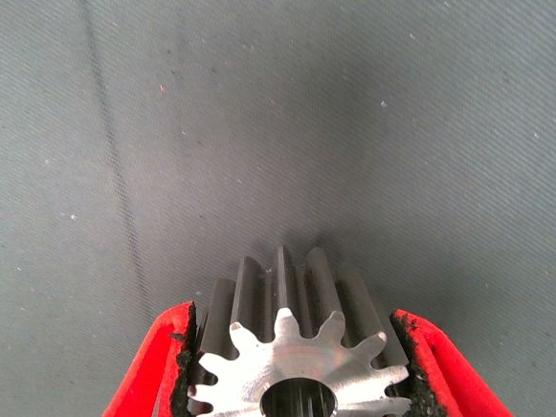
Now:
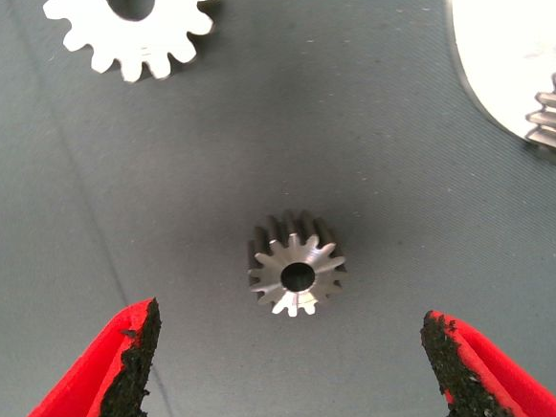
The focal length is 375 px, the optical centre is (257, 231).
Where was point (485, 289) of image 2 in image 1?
out of view
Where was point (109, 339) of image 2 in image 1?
on the gripper
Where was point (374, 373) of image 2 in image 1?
out of view
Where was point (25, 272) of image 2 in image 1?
out of view
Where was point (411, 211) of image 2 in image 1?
out of view
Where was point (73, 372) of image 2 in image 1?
on the gripper
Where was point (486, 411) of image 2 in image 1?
on the gripper
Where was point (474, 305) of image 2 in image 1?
out of view
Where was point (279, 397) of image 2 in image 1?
out of view
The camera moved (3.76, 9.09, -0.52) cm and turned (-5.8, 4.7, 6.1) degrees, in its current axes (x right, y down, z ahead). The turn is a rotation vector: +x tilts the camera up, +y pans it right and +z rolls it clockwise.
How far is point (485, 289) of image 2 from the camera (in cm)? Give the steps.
Match in image 1: out of view, so can't triangulate
Depth by eye: about 20.1 cm
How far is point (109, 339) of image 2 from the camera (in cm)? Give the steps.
Match in image 1: it moves with the camera, so can't triangulate
Depth by eye: about 7.9 cm
